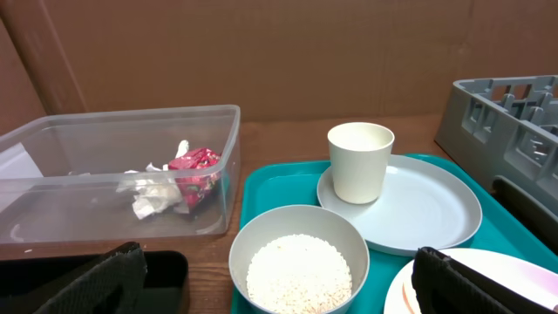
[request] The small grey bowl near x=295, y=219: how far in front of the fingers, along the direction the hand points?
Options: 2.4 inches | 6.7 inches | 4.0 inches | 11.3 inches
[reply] 6.7 inches
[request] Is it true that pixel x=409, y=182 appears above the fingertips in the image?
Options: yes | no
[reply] yes
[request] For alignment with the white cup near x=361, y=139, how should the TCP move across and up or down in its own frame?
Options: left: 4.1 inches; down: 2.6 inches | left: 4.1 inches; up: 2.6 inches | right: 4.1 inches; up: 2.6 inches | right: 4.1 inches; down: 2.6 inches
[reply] right: 4.1 inches; down: 2.6 inches
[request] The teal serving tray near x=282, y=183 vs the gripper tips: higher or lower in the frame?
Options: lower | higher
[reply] higher
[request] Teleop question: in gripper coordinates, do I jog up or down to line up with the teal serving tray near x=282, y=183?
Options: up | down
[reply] down
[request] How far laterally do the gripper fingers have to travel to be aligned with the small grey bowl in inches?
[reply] right: 0.7 inches
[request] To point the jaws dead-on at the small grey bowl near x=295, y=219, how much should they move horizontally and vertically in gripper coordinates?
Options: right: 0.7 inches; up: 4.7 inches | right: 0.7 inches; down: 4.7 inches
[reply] right: 0.7 inches; down: 4.7 inches
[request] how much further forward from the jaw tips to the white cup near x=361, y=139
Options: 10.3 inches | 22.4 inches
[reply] 10.3 inches
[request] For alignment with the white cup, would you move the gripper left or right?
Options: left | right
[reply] right
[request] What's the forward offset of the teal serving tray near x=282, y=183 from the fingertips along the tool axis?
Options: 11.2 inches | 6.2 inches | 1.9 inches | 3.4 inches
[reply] 11.2 inches
